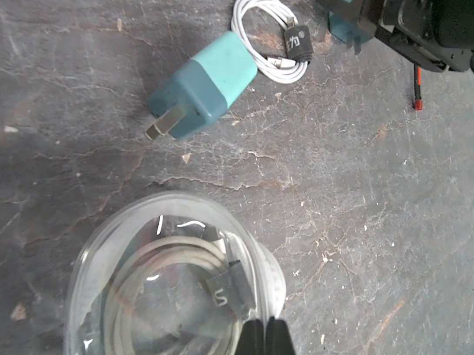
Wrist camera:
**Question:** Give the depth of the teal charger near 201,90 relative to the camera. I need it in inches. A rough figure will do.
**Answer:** 5 in.

